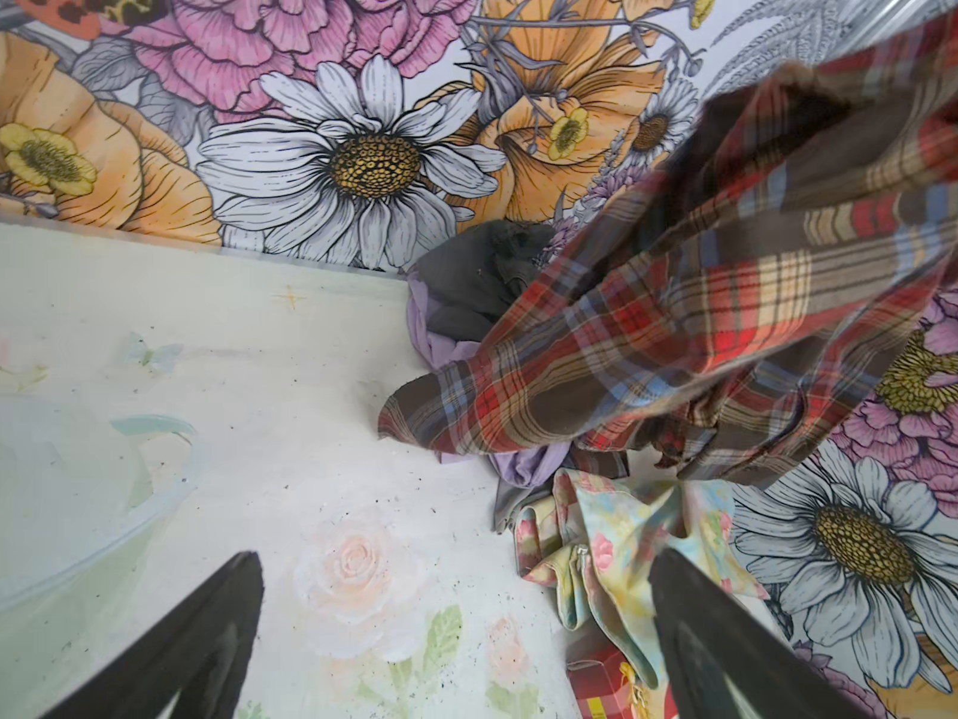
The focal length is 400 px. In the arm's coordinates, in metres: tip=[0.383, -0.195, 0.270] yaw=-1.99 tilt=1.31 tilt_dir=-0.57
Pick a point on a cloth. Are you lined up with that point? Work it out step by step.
Cloth: pixel (722, 316)
Spot straight below the gripper: (248, 716)
Gap right in the picture ~ 0.101 m
Gap up in the picture ~ 0.096 m
Picture right, in the arm's axes = (cos(yaw), sin(yaw)) = (cos(-1.99), sin(-1.99)) = (-0.407, -0.913)
Picture up, in the arm's axes = (-sin(yaw), cos(yaw)) = (0.913, -0.407)
Move = gap right * picture right + gap up * picture up = 0.101 * (-0.407, -0.913) + 0.096 * (0.913, -0.407) = (0.047, -0.131) m
Goal = tip + move = (0.383, -0.195) + (0.047, -0.131) = (0.430, -0.326) m
Distance to move = sqrt(0.047**2 + (-0.131)**2) = 0.139 m
Lined up (within 0.02 m)? 0.139 >= 0.02, so no
